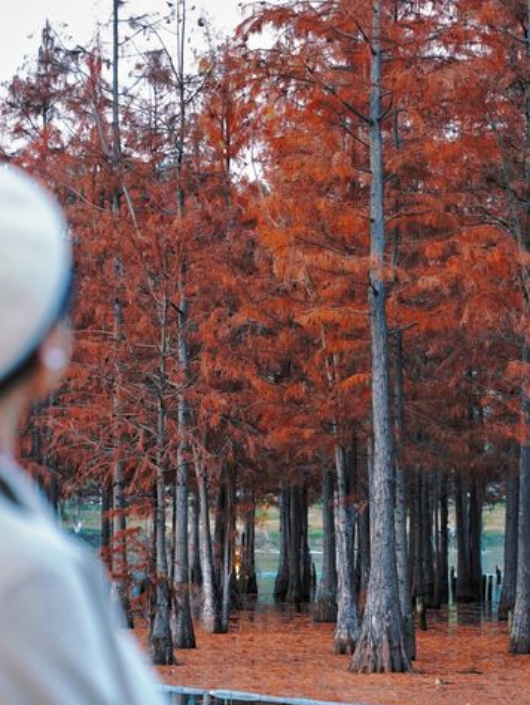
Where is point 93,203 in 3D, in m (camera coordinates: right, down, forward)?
(-2.77, -2.41, 26.68)

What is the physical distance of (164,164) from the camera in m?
27.6

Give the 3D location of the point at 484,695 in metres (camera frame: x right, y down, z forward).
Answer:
(2.74, 4.27, 20.42)

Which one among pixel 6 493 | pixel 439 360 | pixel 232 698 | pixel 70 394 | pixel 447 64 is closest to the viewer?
pixel 6 493

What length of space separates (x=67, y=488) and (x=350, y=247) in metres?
6.34

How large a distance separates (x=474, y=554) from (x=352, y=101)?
2598 centimetres

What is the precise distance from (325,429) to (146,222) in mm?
6157

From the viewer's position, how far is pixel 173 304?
25774 mm

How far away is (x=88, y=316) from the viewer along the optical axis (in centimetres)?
3241

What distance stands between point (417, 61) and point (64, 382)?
10.0m

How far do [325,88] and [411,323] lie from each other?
4.11 m

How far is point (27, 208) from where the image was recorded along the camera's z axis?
2.03m

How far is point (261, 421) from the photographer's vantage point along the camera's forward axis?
99.7ft

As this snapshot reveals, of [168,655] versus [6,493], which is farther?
[168,655]

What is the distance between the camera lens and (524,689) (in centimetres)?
2146

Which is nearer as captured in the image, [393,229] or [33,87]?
[393,229]

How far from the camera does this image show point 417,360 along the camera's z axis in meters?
35.8

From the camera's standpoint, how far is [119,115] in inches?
1101

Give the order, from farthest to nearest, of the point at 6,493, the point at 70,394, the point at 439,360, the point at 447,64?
the point at 439,360 → the point at 70,394 → the point at 447,64 → the point at 6,493

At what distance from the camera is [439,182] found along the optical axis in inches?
1062

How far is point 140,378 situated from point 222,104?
4.82m

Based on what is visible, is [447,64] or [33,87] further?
[33,87]

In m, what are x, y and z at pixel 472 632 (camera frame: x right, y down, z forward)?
(4.29, 5.79, 33.92)
